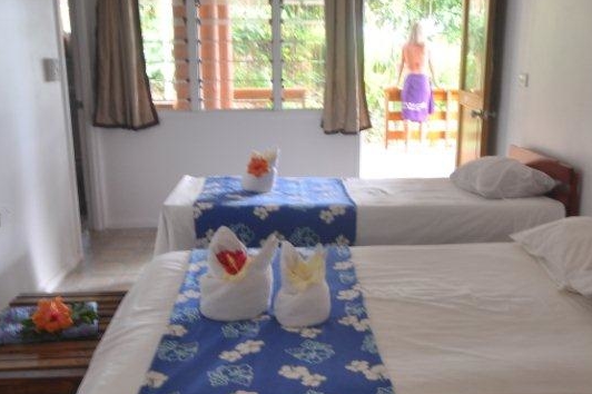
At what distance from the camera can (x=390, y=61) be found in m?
9.34

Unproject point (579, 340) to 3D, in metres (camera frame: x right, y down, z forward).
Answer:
(0.82, 0.41, 1.95)

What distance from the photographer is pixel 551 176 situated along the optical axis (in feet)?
11.5

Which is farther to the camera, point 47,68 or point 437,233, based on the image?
point 47,68

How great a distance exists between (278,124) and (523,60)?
194 cm

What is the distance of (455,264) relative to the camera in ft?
8.75

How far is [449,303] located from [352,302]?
32cm

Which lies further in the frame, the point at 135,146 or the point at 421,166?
the point at 421,166

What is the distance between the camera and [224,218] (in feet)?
11.1

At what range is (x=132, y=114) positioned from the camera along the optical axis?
5.17 meters

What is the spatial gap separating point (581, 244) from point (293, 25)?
3.37m

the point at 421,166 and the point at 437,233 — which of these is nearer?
the point at 437,233

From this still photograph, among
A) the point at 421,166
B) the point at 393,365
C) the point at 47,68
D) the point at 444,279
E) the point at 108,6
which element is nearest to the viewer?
the point at 393,365

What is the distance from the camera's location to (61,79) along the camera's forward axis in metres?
4.38

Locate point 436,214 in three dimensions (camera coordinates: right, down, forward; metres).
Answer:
(0.69, 0.09, 3.36)

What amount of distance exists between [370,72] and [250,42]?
4.33 meters

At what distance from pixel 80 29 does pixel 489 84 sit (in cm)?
291

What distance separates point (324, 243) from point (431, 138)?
5046 millimetres

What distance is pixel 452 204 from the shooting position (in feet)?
11.2

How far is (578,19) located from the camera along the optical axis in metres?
3.39

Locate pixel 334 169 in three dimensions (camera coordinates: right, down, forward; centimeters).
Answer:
(30, -21, 544)

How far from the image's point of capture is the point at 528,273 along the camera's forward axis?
2.55 meters

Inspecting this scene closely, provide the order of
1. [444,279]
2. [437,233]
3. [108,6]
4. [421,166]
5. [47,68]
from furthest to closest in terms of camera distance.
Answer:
[421,166] → [108,6] → [47,68] → [437,233] → [444,279]
